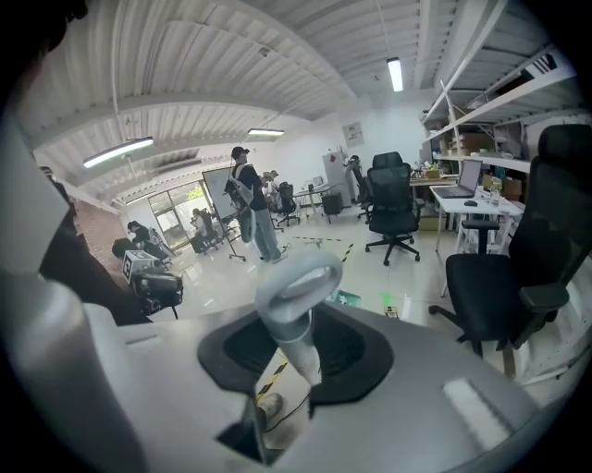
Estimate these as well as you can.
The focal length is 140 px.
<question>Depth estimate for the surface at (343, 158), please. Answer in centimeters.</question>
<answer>332.2 centimeters.</answer>
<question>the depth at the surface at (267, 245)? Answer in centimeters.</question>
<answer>Roughly 209.0 centimeters from the viewpoint.</answer>
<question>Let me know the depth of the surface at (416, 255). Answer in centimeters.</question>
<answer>I'd say 126.3 centimeters.</answer>
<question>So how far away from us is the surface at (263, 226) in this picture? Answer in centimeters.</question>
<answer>197.7 centimeters.</answer>
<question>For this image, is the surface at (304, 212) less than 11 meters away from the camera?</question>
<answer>Yep.</answer>
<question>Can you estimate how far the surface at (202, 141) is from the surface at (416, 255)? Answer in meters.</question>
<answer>approx 4.977 meters</answer>
